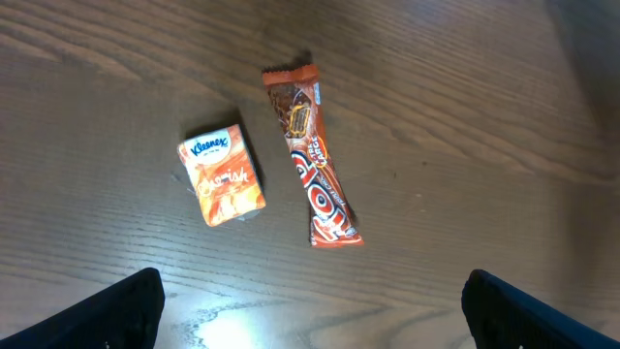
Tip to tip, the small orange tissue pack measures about 7 cm.
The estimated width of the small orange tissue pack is 5 cm.
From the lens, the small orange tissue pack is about 26 cm away.
